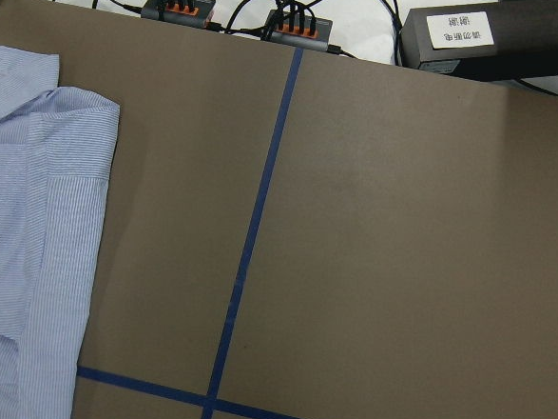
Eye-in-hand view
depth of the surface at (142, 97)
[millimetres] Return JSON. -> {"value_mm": 505}
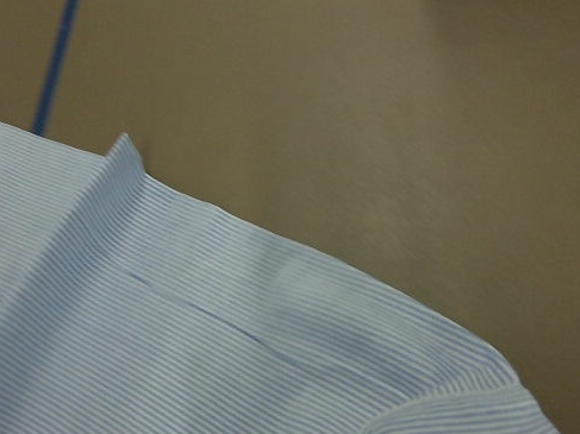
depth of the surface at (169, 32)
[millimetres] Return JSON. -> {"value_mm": 356}
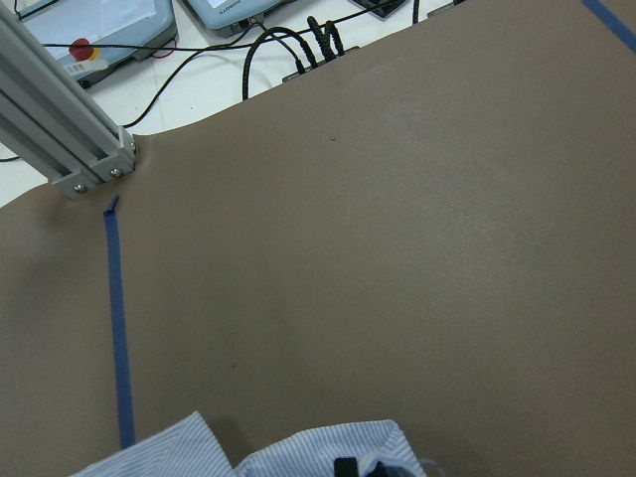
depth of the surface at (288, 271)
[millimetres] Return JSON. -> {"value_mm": 301}
